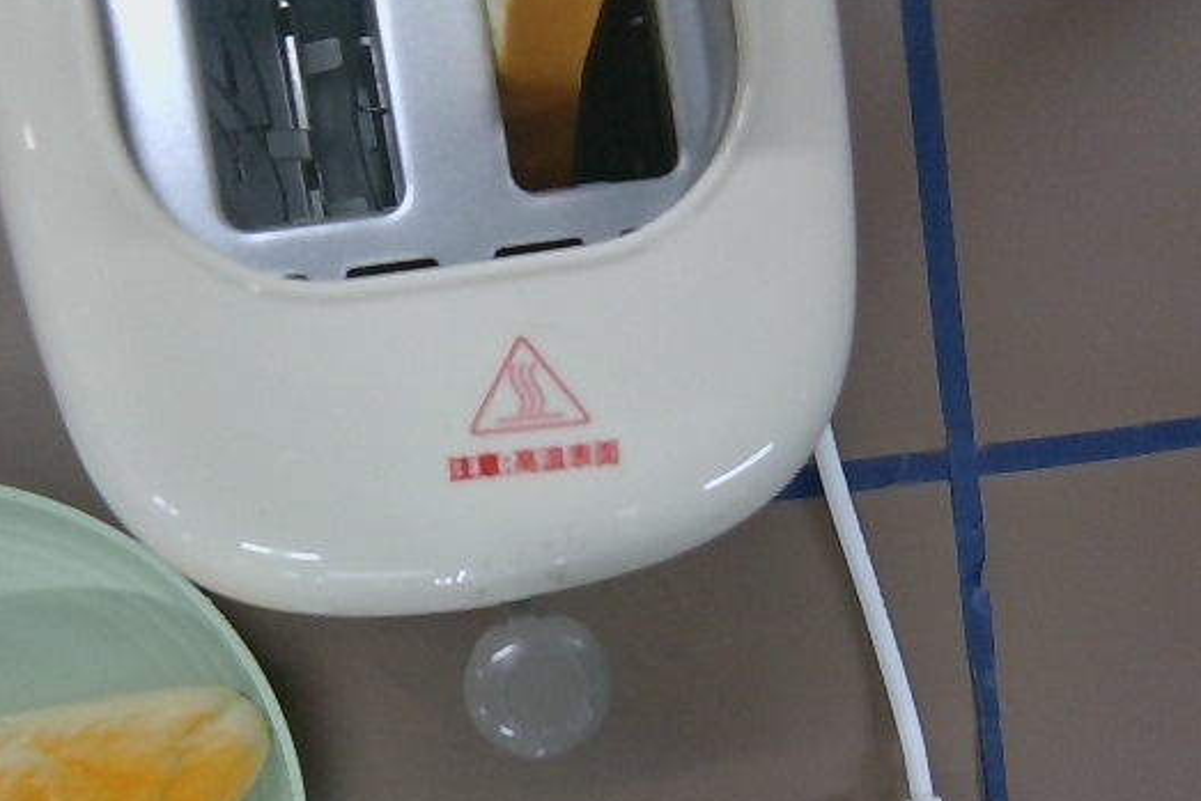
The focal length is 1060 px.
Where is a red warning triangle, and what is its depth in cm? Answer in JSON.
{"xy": [531, 398], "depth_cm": 15.6}
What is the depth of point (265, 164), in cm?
16.9
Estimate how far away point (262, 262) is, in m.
0.15
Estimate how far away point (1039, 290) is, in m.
0.33
